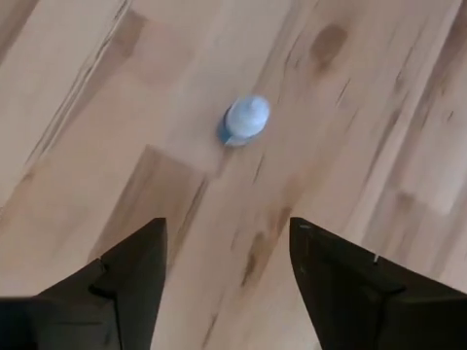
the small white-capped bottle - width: 18 mm
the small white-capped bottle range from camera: 145 mm
